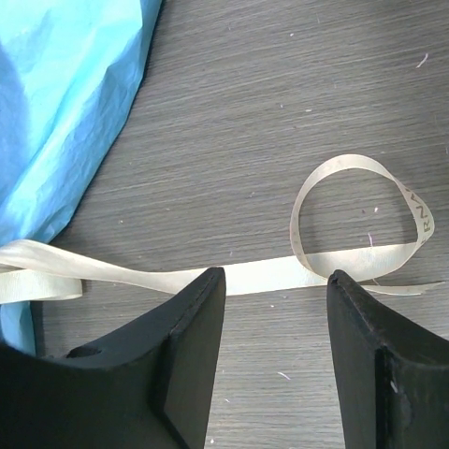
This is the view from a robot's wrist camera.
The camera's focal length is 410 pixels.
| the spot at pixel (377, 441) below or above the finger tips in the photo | below |
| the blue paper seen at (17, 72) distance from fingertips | 11.4 inches |
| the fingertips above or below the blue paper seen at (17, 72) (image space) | below |
